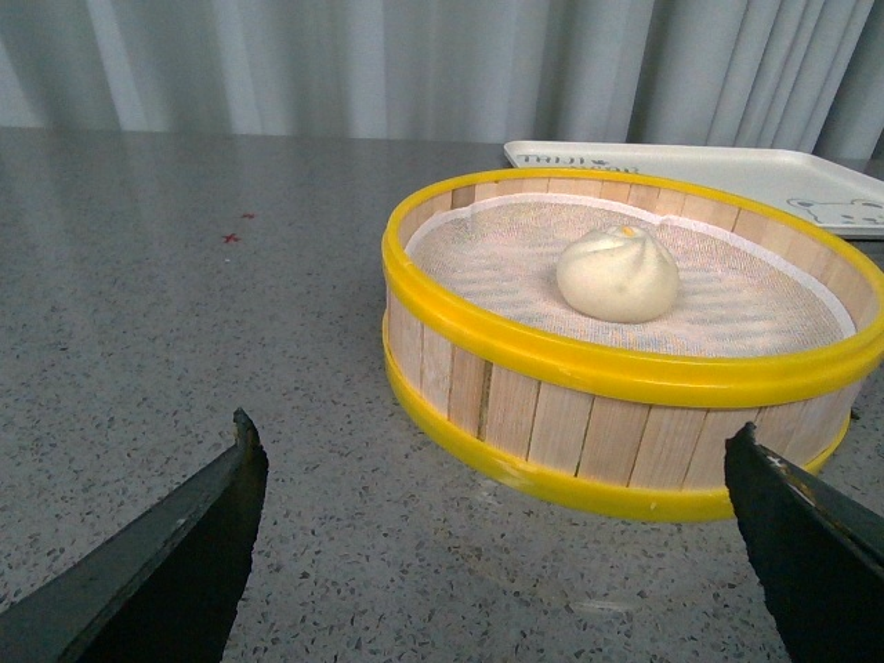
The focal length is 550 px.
[request] i wonder if the cream-white bun @ x=618, y=275 is wider than 9.2 centimeters
[reply] No.
[request] How far is the yellow-rimmed wooden steamer basket @ x=608, y=421 to the cream-white bun @ x=618, y=275? (in cm)
[reply] 9.5
[request] Which is farther away in this picture, the cream tray @ x=774, y=173 or the yellow-rimmed wooden steamer basket @ x=608, y=421?
[reply] cream tray
